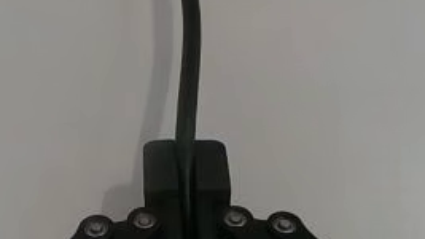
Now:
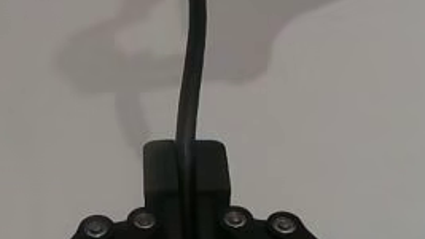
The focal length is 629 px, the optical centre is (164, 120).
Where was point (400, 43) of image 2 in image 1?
out of view
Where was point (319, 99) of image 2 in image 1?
out of view
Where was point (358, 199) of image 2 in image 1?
out of view
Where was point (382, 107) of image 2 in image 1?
out of view
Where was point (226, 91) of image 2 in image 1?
out of view
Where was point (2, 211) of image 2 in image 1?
out of view
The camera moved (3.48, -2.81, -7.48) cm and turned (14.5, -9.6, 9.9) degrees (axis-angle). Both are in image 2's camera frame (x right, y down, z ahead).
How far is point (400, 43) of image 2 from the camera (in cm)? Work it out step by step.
Same point in image 1: out of view, so can't triangulate
Depth ~ 28.3 cm
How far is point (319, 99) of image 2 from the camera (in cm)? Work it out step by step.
Same point in image 1: out of view, so can't triangulate
Depth ~ 28.3 cm
